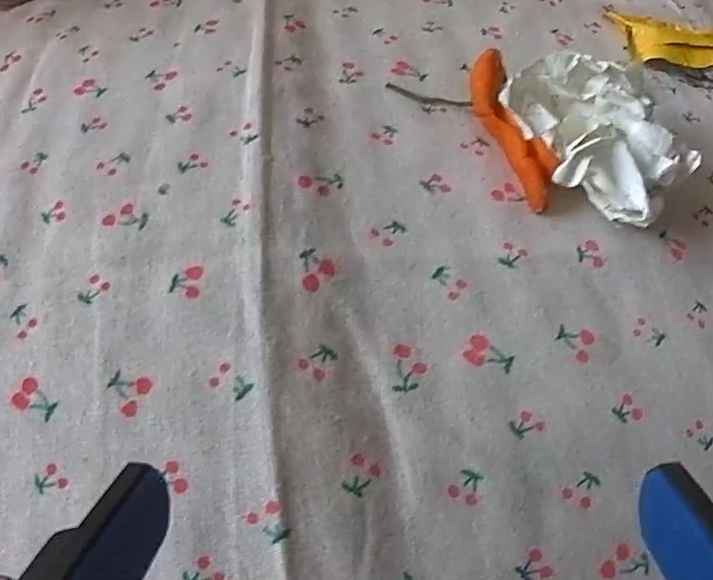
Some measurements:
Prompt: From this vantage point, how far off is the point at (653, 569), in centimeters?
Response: 15.4 cm

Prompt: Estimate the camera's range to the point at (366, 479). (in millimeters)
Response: 165 mm

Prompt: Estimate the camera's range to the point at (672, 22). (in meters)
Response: 0.328 m

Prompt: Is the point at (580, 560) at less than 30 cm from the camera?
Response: Yes

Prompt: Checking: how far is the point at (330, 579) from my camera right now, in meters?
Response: 0.147 m

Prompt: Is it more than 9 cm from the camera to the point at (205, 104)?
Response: Yes

